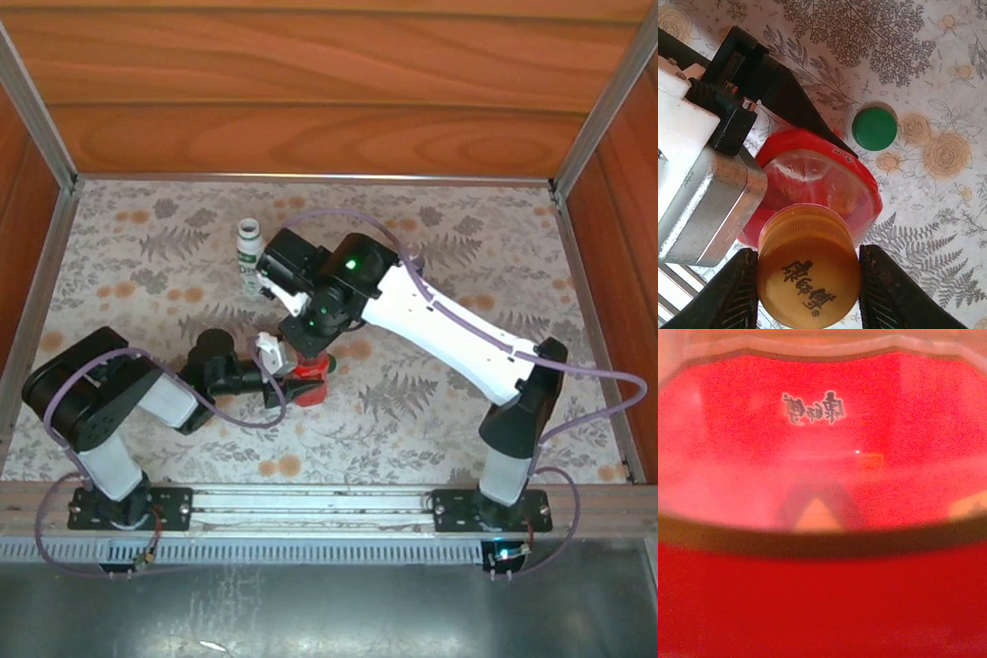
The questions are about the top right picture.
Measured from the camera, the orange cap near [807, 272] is 8.9 cm away.
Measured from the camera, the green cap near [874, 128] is 30.0 cm away.
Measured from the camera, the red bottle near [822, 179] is 13.2 cm away.
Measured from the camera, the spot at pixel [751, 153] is 30.2 cm away.
